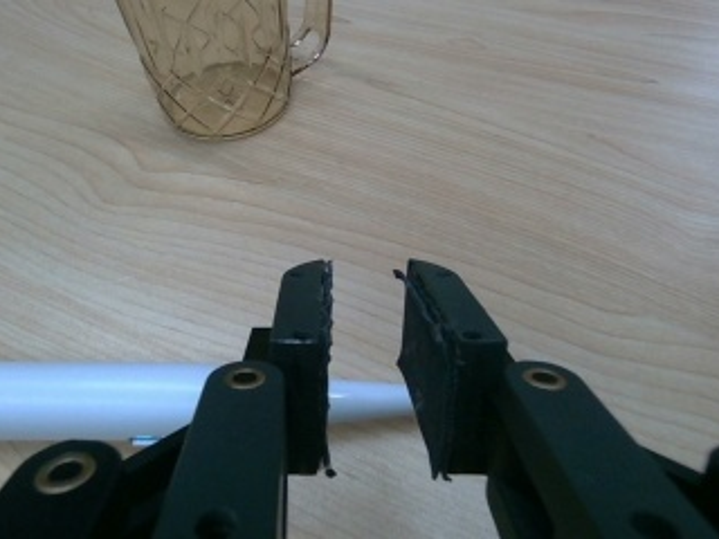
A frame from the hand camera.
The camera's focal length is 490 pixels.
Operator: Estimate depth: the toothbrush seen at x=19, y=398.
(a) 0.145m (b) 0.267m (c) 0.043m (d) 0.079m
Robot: a
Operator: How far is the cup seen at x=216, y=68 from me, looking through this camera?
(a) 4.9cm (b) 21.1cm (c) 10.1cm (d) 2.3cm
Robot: b
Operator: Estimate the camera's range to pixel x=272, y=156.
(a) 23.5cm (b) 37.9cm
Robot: a
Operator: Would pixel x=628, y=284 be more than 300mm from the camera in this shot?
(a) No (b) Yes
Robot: a
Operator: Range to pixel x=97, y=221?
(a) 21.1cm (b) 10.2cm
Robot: a
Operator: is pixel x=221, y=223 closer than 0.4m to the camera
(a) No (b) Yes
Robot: b
